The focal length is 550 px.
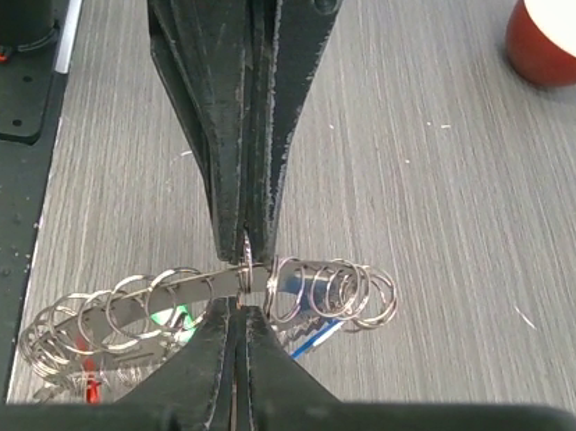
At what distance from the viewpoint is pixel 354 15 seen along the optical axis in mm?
556

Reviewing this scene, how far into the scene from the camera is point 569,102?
0.607 meters

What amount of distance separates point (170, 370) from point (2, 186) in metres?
0.307

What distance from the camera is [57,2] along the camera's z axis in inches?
16.76

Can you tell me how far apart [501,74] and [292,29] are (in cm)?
51.8

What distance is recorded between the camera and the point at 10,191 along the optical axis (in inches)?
13.67

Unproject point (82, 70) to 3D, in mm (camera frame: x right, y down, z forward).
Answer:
(-158, -112, 415)

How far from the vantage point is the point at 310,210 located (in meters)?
0.423

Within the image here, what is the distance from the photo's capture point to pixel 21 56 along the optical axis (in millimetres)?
394

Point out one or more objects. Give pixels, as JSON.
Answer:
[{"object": "blue tag", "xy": [313, 341]}]

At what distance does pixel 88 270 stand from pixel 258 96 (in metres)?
0.243

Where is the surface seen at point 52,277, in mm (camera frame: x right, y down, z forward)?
(-148, 39, 329)

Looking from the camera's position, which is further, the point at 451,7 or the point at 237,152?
the point at 451,7

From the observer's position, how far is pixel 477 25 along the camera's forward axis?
24.30 inches

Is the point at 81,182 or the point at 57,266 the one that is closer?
the point at 57,266

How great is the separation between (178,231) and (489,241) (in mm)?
262

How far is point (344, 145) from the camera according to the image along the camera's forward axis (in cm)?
46.8

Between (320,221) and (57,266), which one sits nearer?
(57,266)
